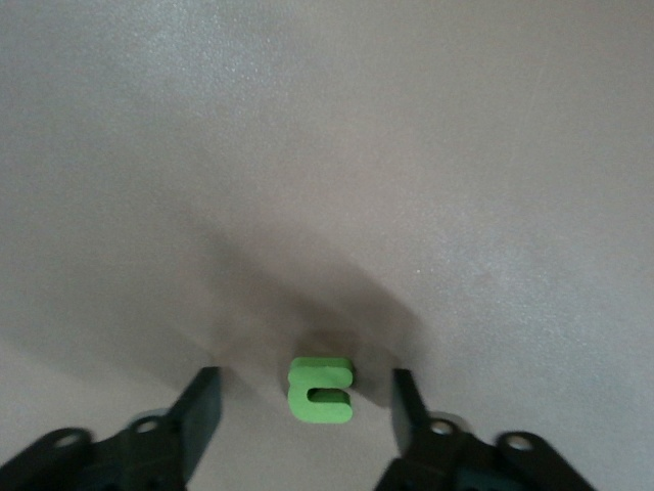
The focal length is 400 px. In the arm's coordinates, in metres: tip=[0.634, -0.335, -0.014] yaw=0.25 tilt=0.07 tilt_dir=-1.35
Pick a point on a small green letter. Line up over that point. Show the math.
Small green letter: at (317, 401)
Going straight down, the gripper lands at: (305, 399)
Gap right in the image ≈ 0.006 m
Gap up in the image ≈ 0.007 m
Image right, in the arm's axes = (cos(yaw), sin(yaw)) = (cos(0.25), sin(0.25)) = (0.969, 0.247)
Image up, in the arm's axes = (-sin(yaw), cos(yaw)) = (-0.247, 0.969)
Move = gap right × image right + gap up × image up = 0.006 × (0.969, 0.247) + 0.007 × (-0.247, 0.969) = (0.004, 0.008) m
Goal = tip + move = (0.634, -0.335) + (0.004, 0.008) = (0.638, -0.327) m
Length of the move = √(0.004² + 0.008²) = 0.009 m
Lined up already (within 0.02 m)? 0.009 < 0.02, so yes
